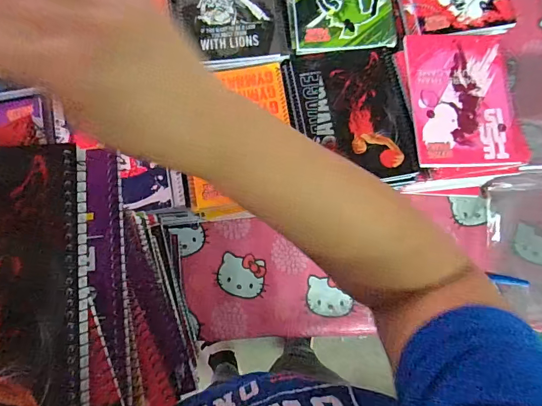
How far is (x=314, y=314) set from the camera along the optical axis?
658 millimetres

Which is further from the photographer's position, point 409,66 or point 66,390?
point 409,66

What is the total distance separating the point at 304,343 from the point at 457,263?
101.2 cm

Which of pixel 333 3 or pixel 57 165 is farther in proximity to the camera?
pixel 333 3

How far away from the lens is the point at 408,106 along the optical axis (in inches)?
22.30

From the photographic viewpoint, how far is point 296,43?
0.575 meters

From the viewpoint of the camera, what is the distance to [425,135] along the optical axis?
0.556 meters

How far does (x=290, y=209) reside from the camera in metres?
0.262

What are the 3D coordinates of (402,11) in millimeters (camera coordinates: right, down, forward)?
(197, -288, 592)

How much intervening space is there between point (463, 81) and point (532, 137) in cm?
23.9

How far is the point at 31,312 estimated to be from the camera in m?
0.216

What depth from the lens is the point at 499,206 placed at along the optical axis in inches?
27.11

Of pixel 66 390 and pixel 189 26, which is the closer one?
pixel 66 390

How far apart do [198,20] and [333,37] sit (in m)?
0.203

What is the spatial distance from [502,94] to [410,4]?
0.190 meters

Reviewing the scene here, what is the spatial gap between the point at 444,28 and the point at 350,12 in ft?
0.460

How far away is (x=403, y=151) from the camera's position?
21.83 inches

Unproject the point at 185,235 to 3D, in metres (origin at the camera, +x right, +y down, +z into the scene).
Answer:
(-0.149, 0.057, 0.656)

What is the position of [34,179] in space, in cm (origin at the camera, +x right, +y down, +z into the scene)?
(-14.4, -1.4, 22.6)

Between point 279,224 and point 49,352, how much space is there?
0.524 ft

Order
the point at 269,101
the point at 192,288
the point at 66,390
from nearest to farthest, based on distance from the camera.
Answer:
1. the point at 66,390
2. the point at 269,101
3. the point at 192,288

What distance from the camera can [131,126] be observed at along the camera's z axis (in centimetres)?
20.2

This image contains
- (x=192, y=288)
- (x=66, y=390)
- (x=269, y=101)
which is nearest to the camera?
(x=66, y=390)
